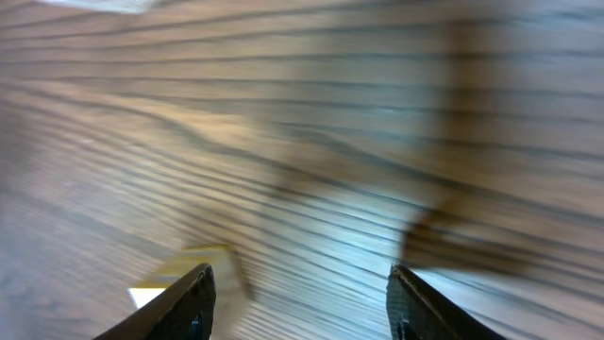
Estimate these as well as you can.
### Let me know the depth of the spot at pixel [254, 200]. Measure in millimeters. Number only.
118

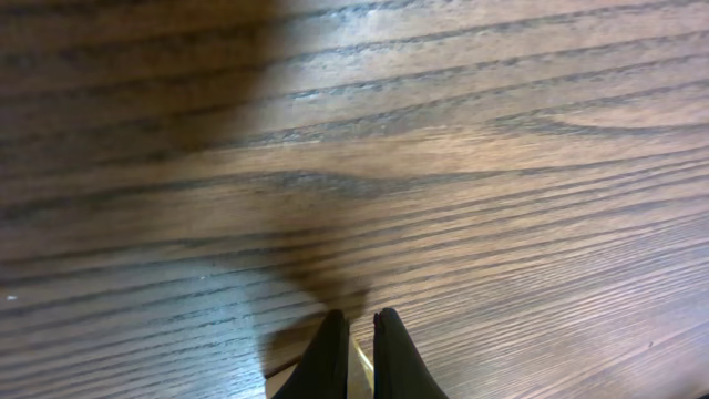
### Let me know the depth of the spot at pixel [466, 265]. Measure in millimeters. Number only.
114

